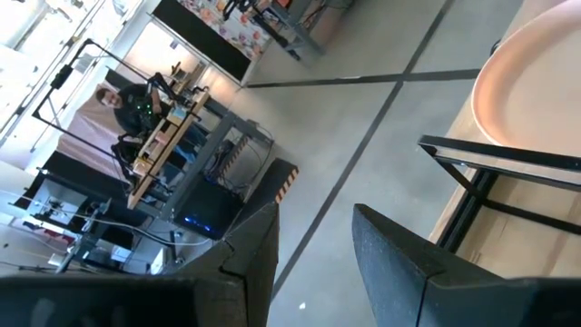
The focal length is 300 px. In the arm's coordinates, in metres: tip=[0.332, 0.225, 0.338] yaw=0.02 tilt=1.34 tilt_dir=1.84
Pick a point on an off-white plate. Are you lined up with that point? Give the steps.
Off-white plate: at (527, 86)
Going straight down, the gripper lands: below the image
Gap right in the image ≈ 0.128 m
Gap up in the image ≈ 0.201 m
Image right, in the arm's axes = (cos(yaw), sin(yaw)) = (cos(0.02), sin(0.02)) = (1.000, 0.020)
Image up, in the arm's axes = (-sin(yaw), cos(yaw)) = (-0.020, 1.000)
Move = gap right * image right + gap up * image up = 0.128 * (1.000, 0.020) + 0.201 * (-0.020, 1.000) = (0.124, 0.204) m
Target = tip + move = (0.332, 0.225) + (0.124, 0.204) = (0.456, 0.429) m
Length of the move = sqrt(0.124^2 + 0.204^2) = 0.239 m
Lined up (within 0.02 m)? 0.239 >= 0.02, so no
